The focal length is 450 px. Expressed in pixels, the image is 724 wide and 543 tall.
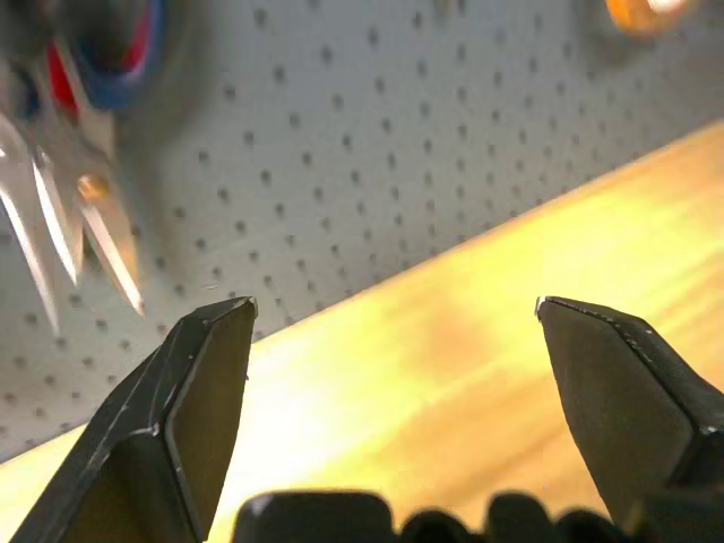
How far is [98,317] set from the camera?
0.859ft

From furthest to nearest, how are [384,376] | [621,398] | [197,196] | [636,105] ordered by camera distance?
[636,105], [384,376], [197,196], [621,398]

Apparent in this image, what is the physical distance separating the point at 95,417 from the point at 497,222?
34.0 centimetres

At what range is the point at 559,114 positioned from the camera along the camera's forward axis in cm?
32.2

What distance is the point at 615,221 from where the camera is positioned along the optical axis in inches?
13.13

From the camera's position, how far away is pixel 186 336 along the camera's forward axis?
0.250 ft

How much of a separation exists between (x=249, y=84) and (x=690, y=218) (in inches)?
12.53

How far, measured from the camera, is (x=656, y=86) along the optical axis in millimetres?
345

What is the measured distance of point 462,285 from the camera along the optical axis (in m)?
0.320

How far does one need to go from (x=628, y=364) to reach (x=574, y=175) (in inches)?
13.45

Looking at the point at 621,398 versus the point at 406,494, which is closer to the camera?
the point at 621,398

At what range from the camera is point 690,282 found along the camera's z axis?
29.5 cm

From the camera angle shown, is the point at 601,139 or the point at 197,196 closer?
the point at 197,196

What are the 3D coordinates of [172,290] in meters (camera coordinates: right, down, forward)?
(-0.115, 0.010, 0.275)

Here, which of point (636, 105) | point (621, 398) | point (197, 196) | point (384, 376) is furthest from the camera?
point (636, 105)

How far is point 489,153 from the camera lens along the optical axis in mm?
315

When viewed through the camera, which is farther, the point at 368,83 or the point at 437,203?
the point at 437,203

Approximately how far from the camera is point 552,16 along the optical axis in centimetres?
26.5

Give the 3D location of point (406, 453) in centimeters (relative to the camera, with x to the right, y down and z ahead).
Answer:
(2.7, 10.4, 26.1)

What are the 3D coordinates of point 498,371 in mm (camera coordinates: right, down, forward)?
(86, 61, 280)

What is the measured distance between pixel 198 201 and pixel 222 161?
2.7cm

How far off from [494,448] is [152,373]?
0.230 m

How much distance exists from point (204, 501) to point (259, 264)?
23.0cm
